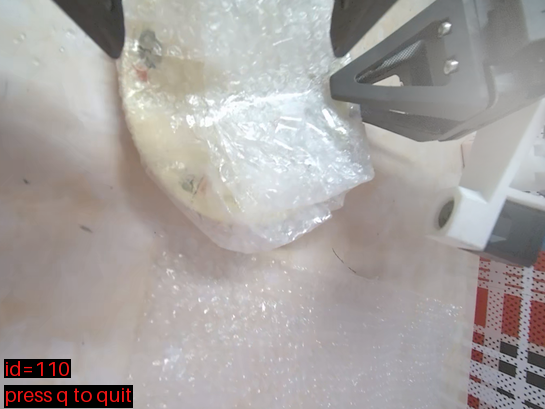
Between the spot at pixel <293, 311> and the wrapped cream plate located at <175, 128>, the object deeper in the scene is the spot at pixel <293, 311>.
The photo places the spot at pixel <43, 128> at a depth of 0.12 metres.
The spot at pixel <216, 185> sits 0.14 metres from the camera.
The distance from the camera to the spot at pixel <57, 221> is 0.12 metres.
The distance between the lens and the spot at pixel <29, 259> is 0.12 metres.
